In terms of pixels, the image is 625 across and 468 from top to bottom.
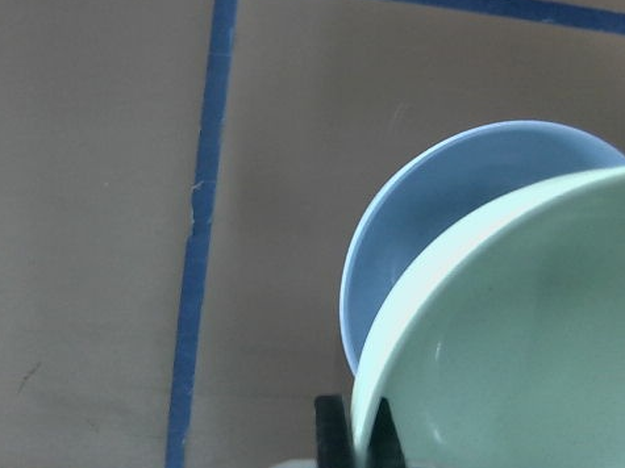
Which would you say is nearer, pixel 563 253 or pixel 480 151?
pixel 563 253

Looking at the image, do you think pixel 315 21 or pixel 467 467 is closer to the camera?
pixel 467 467

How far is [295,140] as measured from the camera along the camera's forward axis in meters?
0.270

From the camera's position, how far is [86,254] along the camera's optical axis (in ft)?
0.883

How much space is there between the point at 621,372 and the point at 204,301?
0.558 feet

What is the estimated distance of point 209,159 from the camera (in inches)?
10.52

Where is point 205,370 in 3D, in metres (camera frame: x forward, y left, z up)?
(0.286, 0.050, -0.063)

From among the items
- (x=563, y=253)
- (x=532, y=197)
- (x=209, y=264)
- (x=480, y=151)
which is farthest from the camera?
(x=209, y=264)

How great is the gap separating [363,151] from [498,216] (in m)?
0.129

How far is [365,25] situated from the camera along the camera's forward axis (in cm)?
26.4

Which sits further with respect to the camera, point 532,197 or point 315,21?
point 315,21

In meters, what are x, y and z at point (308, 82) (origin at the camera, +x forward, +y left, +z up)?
(0.265, 0.002, 0.067)

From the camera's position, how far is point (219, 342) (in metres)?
0.284

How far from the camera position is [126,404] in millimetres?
285

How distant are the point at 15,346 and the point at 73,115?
0.107 meters

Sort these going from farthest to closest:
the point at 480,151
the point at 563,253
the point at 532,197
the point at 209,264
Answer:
1. the point at 209,264
2. the point at 480,151
3. the point at 563,253
4. the point at 532,197

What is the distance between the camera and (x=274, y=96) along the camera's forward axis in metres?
0.265

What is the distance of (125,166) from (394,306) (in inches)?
6.02

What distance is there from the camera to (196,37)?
25.7 cm

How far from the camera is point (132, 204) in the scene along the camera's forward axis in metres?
0.267

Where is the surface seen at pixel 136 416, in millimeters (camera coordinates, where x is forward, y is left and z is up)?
(286, 82, -85)

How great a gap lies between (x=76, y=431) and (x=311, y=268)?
0.133 metres

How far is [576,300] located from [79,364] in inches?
8.31
